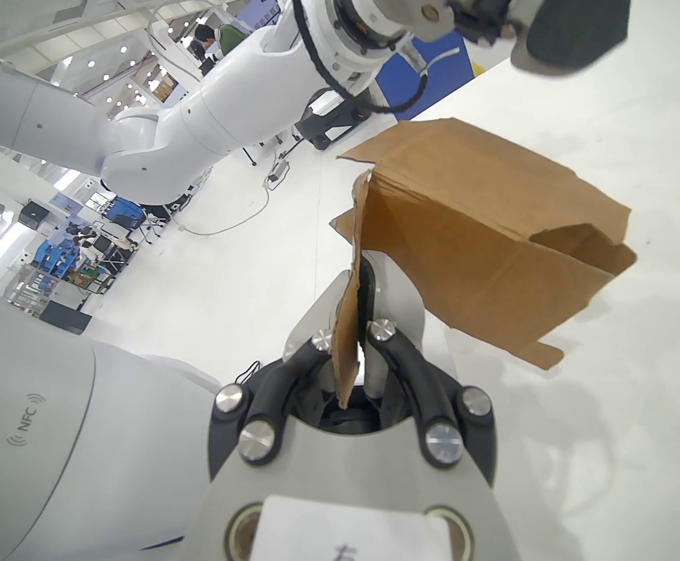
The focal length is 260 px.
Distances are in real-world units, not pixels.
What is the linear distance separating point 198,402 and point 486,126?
0.555 meters

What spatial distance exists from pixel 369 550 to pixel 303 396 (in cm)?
4.0

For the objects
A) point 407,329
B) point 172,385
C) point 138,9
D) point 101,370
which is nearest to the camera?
point 407,329

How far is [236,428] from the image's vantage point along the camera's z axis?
64mm

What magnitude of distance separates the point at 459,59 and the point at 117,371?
61.59 inches

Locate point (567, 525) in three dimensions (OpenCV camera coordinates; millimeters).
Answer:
(149, 173, 155)

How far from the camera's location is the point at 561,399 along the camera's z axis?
0.633 feet

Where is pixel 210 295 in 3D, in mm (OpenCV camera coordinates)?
(-1116, 212, 2083)

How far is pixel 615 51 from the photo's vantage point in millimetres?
328

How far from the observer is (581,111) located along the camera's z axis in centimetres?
31.3

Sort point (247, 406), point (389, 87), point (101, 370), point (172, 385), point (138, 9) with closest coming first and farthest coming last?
point (247, 406), point (101, 370), point (172, 385), point (389, 87), point (138, 9)

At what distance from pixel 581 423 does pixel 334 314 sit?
22.0cm

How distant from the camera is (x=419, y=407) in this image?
0.210ft

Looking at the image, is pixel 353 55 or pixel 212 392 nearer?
pixel 353 55

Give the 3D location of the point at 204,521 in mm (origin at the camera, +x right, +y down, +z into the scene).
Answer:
(-28, 49, 45)

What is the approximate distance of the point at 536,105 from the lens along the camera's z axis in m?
0.359

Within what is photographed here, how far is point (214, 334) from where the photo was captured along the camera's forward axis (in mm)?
1755

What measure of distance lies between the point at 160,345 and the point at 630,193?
9.020ft

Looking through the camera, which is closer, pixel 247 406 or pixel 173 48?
pixel 247 406

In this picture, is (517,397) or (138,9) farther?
(138,9)

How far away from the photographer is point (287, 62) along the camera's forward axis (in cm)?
22.6

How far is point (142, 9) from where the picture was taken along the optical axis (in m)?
3.768

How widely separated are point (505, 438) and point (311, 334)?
0.211 metres
